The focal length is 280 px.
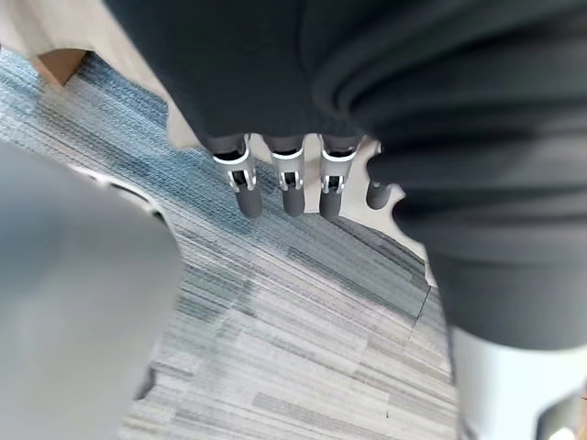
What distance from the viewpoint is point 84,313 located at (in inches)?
5.31

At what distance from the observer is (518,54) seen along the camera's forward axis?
4.2 cm

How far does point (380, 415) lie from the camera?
745mm

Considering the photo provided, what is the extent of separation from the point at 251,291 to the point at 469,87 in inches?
22.87

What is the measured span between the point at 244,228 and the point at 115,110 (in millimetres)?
306

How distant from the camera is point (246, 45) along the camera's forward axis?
0.062m

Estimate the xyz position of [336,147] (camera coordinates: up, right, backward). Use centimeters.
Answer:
(3.9, 1.7, -13.2)

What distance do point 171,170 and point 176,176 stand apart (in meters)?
0.013

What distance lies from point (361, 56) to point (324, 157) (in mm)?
94

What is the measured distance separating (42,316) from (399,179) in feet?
0.506

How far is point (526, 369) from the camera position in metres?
0.064

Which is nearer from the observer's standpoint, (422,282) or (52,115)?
(52,115)

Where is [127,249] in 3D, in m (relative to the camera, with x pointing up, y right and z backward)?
(-0.012, -0.098, -0.157)

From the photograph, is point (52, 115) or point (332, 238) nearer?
point (52, 115)

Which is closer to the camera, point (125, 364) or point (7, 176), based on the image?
point (7, 176)

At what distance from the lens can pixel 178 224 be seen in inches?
20.98

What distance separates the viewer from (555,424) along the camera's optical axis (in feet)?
0.220

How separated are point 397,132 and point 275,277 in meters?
0.568

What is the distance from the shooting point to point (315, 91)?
6.8 cm

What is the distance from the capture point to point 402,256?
2.428 feet

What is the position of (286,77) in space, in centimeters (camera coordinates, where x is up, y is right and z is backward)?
(3.7, -0.4, -6.8)

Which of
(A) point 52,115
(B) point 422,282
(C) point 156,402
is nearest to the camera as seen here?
(A) point 52,115

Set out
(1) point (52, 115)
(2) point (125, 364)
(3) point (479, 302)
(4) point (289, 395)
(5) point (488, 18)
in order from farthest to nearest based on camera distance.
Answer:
(4) point (289, 395) → (1) point (52, 115) → (2) point (125, 364) → (3) point (479, 302) → (5) point (488, 18)
